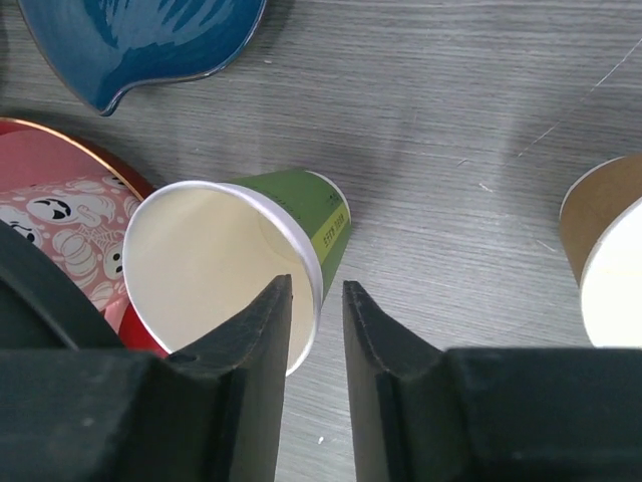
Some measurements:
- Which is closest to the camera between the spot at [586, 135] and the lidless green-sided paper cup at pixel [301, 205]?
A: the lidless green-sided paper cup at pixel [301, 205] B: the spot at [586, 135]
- A
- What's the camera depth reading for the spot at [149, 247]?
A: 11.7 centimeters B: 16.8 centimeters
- B
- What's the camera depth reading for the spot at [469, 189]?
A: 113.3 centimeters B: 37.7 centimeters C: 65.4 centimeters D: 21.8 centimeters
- D
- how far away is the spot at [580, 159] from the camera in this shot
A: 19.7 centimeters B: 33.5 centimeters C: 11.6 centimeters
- A
